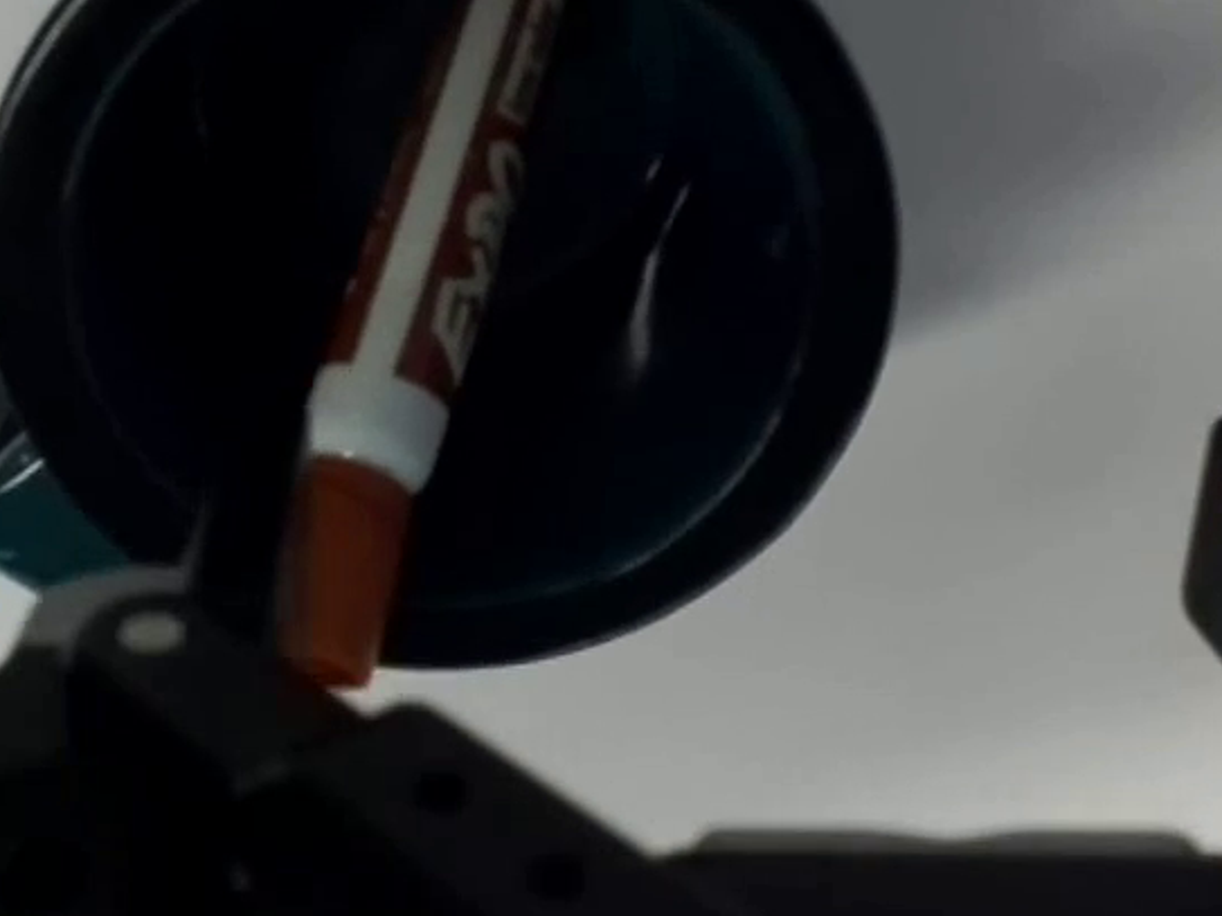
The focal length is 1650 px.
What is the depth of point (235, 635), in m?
0.117
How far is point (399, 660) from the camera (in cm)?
20.5
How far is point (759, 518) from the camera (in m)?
0.198
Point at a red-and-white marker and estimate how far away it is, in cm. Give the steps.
Pixel: (376, 421)
Opposite edges: (352, 283), (479, 322)
Size in the image = √((479 − 352)² + (322 − 283)²) = 133 px
Real size ≈ 1.7 cm
Distance from the camera = focal length × real size / size in the image = 1650 × 1.7 / 133 = 21.1 cm
